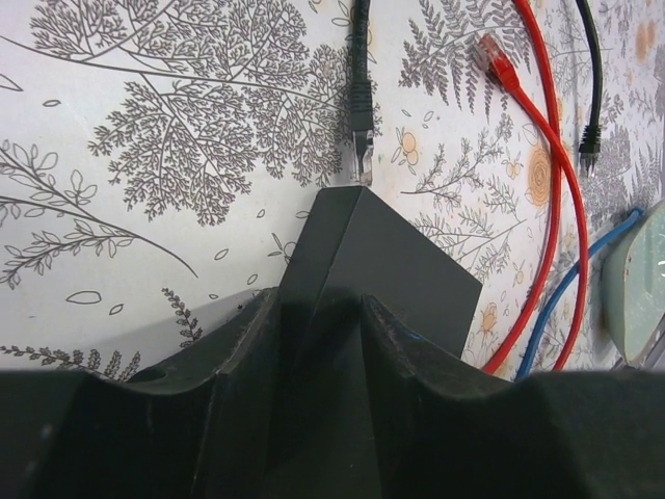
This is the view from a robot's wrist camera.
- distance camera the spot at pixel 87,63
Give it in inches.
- About 4.4 in.
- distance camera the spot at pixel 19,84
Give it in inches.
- About 4.0 in.
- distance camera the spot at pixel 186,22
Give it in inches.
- About 5.0 in.
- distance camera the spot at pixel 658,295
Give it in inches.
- About 19.1 in.
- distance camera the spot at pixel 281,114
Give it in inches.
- About 6.0 in.
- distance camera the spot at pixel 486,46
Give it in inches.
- About 9.2 in.
